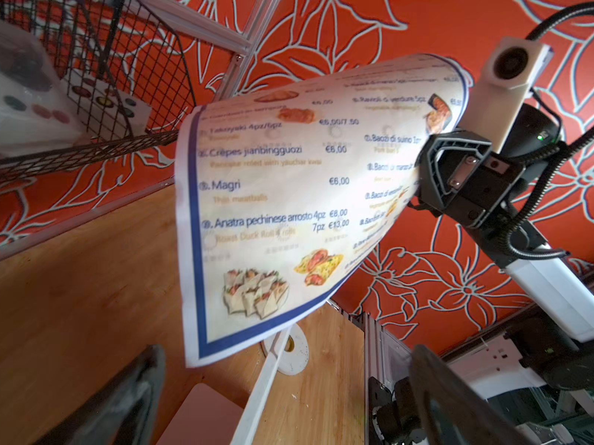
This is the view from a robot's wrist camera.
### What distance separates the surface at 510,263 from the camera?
320 mm.

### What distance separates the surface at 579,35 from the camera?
486 mm.

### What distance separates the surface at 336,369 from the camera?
623 mm.

